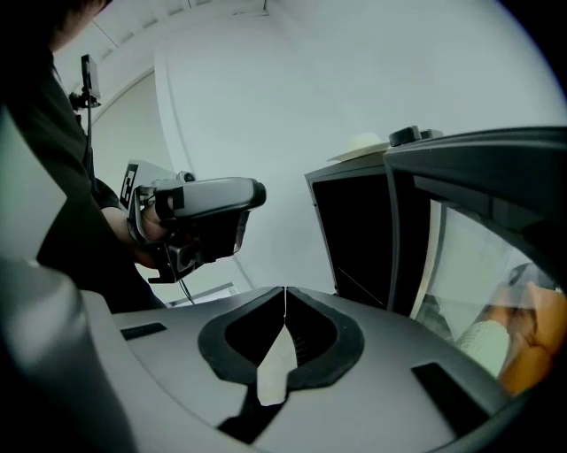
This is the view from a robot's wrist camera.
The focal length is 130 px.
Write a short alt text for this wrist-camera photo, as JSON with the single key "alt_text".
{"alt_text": "Wide-angle view past a grey and black gripper, with a person in dark clothes at left and a pale wall behind"}
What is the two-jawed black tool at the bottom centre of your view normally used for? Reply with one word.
Gripping
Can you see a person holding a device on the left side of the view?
Yes, someone in dark clothing is holding a device there.
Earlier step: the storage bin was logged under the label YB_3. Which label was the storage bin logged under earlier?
Label YB_3
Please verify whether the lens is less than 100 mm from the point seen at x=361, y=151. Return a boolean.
false
